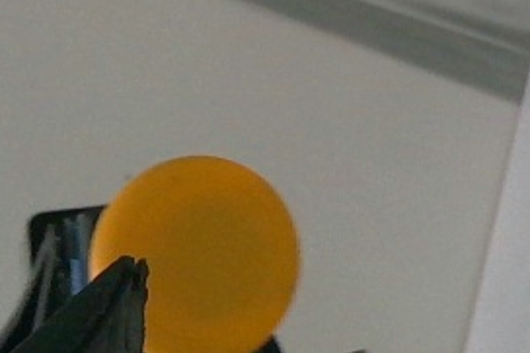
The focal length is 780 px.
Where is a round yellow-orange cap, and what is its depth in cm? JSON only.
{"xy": [207, 223], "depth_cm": 14.2}
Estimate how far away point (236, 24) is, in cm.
91.1
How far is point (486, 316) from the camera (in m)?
0.846
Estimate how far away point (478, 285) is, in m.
0.896
